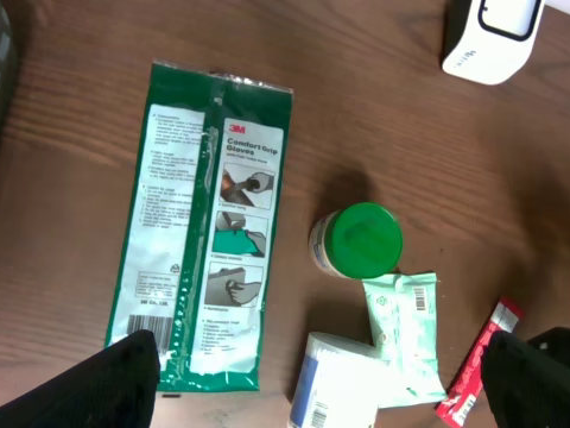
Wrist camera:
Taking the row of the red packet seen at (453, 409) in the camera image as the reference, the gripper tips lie above it.
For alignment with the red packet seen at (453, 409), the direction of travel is right.
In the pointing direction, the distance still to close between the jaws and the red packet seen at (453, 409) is 8in.
